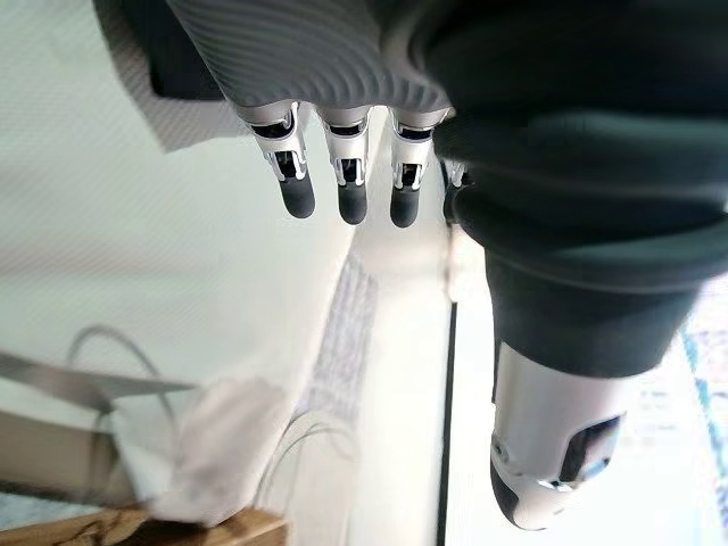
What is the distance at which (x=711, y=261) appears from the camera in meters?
0.047

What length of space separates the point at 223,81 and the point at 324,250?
29.4 centimetres

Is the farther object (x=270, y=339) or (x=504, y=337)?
(x=270, y=339)

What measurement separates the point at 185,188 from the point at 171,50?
3.08 inches

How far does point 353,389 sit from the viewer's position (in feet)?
4.019

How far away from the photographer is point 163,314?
0.853 ft

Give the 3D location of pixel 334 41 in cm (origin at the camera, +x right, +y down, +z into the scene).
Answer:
(-0.7, -4.5, 6.4)

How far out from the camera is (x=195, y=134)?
0.236m

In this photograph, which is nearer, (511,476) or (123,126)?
(511,476)

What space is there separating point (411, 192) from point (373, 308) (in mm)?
1255

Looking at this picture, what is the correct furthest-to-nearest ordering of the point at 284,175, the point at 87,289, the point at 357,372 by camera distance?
1. the point at 357,372
2. the point at 87,289
3. the point at 284,175

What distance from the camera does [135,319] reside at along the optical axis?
25.2 centimetres

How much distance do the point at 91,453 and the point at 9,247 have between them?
0.780ft

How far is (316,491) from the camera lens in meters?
0.996

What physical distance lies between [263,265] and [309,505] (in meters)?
0.903

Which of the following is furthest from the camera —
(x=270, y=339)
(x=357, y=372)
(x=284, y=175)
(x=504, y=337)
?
(x=357, y=372)

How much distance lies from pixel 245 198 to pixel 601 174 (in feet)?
0.883

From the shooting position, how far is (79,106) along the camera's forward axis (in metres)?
0.191

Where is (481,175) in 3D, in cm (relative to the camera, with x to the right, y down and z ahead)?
(1.8, -1.9, 5.7)

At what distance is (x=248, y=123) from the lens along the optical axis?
0.377 ft

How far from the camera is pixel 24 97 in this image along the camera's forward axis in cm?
17.6

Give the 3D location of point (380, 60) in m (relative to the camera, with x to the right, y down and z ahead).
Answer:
(0.002, -0.043, 0.066)

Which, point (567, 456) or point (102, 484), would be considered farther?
point (102, 484)
